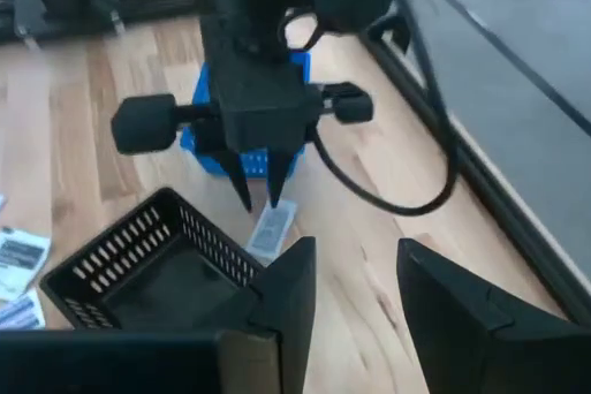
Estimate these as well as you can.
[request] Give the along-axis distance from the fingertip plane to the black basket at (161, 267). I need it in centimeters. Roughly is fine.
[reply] approx. 19 centimeters
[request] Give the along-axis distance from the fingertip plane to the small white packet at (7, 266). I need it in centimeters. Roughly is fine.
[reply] approx. 18 centimeters
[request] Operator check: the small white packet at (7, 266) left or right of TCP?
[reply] left
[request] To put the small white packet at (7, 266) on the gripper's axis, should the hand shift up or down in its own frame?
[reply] down
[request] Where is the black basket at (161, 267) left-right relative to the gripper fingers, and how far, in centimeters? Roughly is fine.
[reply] left by 15 centimeters
